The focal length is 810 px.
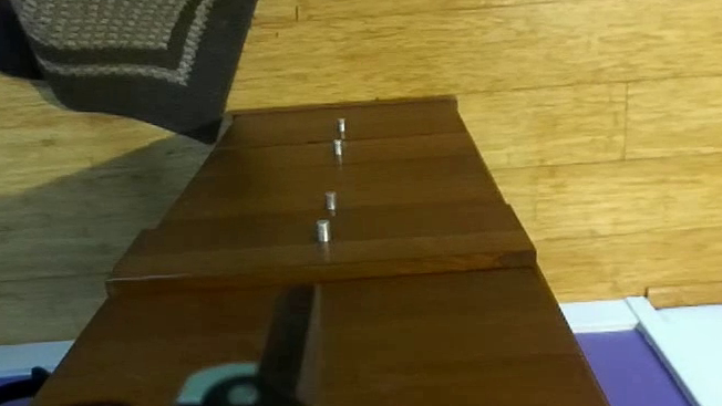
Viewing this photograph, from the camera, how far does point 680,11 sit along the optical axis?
1.316 metres

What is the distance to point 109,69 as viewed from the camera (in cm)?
120.0

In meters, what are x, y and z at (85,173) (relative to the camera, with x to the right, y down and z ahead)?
(-0.458, -0.049, 1.371)

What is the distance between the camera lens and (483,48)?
134.5cm

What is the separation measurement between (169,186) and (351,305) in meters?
0.833

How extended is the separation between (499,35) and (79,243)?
797 millimetres

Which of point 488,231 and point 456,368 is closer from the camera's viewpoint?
point 456,368

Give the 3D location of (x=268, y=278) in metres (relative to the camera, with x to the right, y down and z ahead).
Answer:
(-0.077, 0.063, 0.675)

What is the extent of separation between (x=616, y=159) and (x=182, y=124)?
73.3 centimetres

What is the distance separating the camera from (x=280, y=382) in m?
0.125

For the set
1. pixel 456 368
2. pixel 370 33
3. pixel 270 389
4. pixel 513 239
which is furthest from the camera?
pixel 370 33

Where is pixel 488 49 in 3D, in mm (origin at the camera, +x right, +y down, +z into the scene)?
(212, -254, 1346)

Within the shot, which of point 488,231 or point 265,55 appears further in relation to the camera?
point 265,55

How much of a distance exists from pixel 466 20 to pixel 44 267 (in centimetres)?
83.9

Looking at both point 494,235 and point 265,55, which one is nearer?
point 494,235

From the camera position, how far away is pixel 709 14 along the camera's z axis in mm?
1316

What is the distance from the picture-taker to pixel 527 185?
1.419m

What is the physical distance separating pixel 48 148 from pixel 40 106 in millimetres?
71

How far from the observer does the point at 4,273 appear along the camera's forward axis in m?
1.434

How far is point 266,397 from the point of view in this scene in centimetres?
11.5

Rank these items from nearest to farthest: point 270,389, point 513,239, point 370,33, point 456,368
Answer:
point 270,389 < point 456,368 < point 513,239 < point 370,33

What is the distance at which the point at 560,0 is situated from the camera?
1316mm

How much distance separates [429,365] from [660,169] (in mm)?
1008
